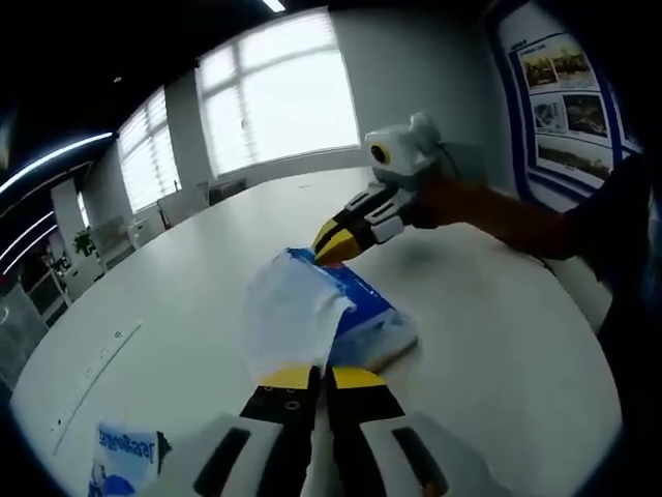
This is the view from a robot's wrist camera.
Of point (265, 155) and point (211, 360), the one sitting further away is point (265, 155).
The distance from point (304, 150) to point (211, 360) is 7.3 feet.
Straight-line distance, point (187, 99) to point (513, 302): 11.0 feet.
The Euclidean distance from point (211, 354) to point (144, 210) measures 13.9 feet.
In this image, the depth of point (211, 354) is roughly 0.6 feet.
